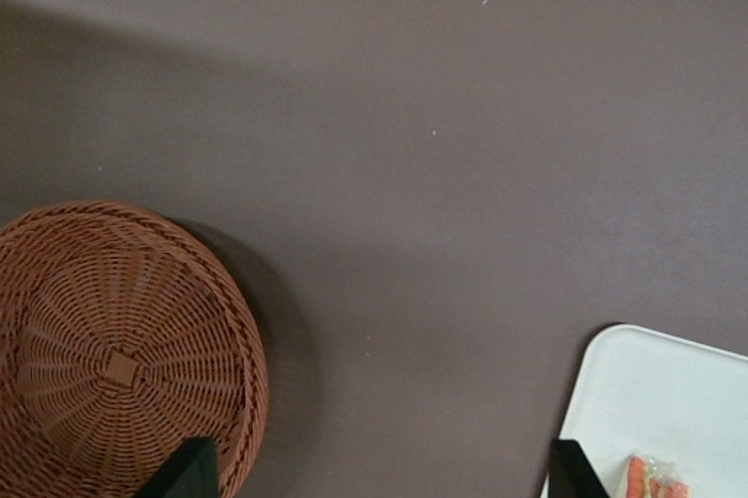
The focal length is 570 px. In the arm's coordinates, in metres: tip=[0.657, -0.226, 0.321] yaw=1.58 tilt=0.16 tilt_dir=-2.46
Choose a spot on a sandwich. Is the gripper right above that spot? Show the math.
Sandwich: at (655, 492)
Where the gripper would land: (452, 312)
Offset right in the picture: about 0.162 m
Offset up in the picture: about -0.142 m
Picture right, in the arm's axes = (cos(yaw), sin(yaw)) = (cos(1.58), sin(1.58)) = (-0.009, 1.000)
Picture up, in the arm's axes = (-sin(yaw), cos(yaw)) = (-1.000, -0.009)
Move = offset right * picture right + offset up * picture up = 0.162 * (-0.009, 1.000) + (-0.142) * (-1.000, -0.009) = (0.141, 0.163) m
New position = tip + move = (0.657, -0.226) + (0.141, 0.163) = (0.798, -0.063) m
Length of the move = sqrt(0.141^2 + 0.163^2) = 0.216 m
Lined up (within 0.02 m)? 0.216 >= 0.02, so no
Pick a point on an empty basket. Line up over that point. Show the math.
Empty basket: at (99, 360)
Where the gripper would land: (452, 312)
Offset right in the picture: about -0.311 m
Offset up in the picture: about -0.042 m
Picture right, in the arm's axes = (cos(yaw), sin(yaw)) = (cos(1.58), sin(1.58)) = (-0.009, 1.000)
Picture up, in the arm's axes = (-sin(yaw), cos(yaw)) = (-1.000, -0.009)
Move = offset right * picture right + offset up * picture up = -0.311 * (-0.009, 1.000) + (-0.042) * (-1.000, -0.009) = (0.045, -0.311) m
New position = tip + move = (0.657, -0.226) + (0.045, -0.311) = (0.702, -0.537) m
Length of the move = sqrt(0.045^2 + (-0.311)^2) = 0.314 m
Already lined up (within 0.02 m)? 0.314 >= 0.02, so no
